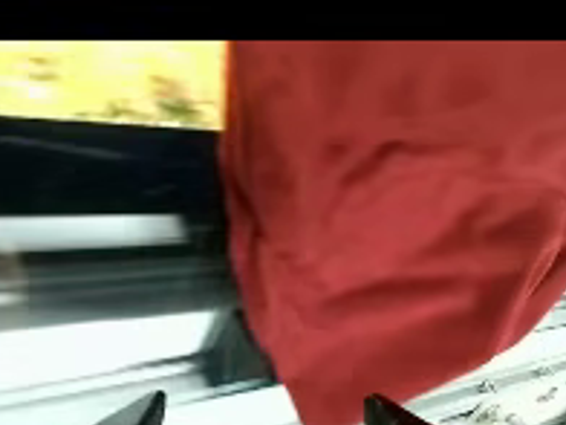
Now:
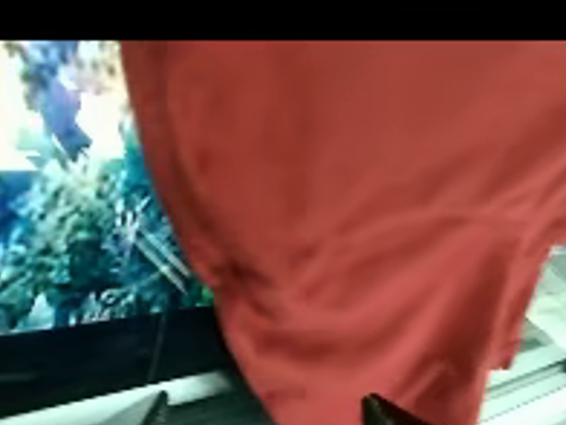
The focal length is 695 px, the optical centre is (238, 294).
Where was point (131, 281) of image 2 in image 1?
moved
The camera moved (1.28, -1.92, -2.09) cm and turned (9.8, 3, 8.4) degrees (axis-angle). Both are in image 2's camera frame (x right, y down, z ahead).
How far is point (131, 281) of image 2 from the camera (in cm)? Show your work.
In image 1: it moved, so can't triangulate
Estimated depth: about 21.4 cm
